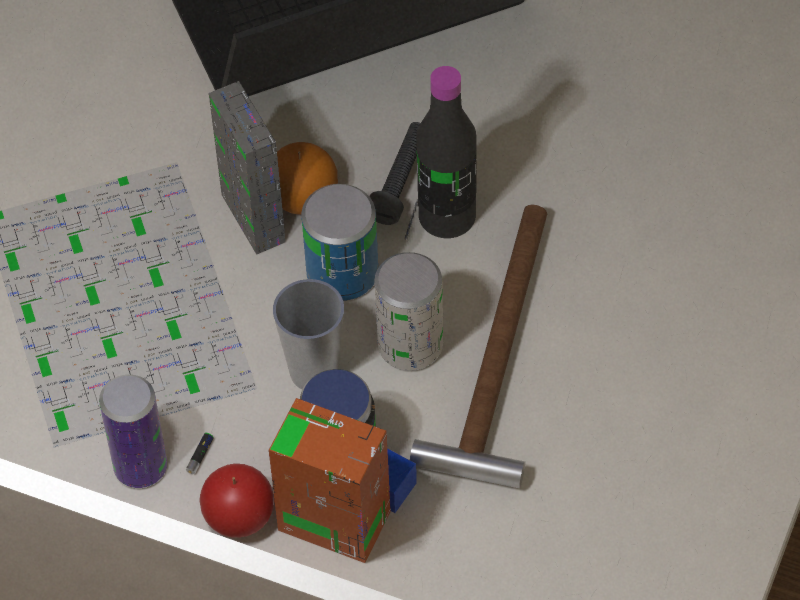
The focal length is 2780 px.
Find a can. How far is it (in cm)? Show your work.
Location: (133, 431)
Endpoints: (106, 436), (160, 426)
Size in the image = sqrt((160 - 106)^2 + (436 - 426)^2) = 55 px
Actual size ≈ 5.2 cm
Depth = focal length * actual size / size in the image = 2780 * 5.2 / 55 = 262.8 cm
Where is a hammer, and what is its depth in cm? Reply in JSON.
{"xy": [491, 374], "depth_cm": 275.8}
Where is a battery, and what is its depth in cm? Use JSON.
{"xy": [199, 453], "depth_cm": 273.3}
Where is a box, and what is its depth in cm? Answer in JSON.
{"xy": [330, 479], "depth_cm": 256.1}
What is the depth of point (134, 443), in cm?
264.8
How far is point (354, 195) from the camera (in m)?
2.778
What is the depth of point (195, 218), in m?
2.901
